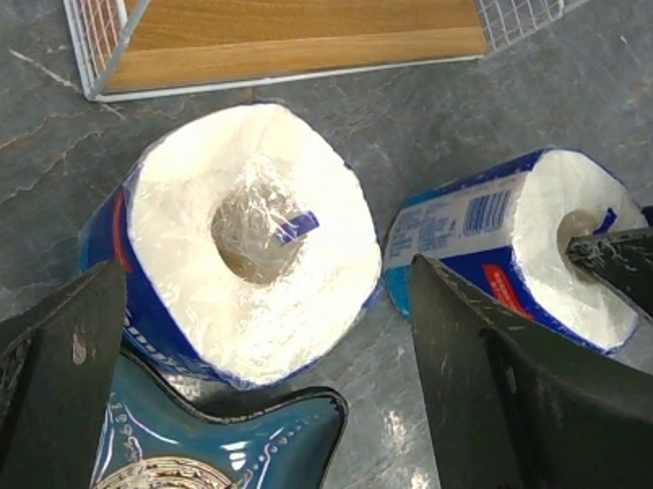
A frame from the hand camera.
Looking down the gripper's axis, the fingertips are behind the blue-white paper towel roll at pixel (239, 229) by 2.5 inches.
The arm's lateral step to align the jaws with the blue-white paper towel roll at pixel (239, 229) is 0.4 inches left.
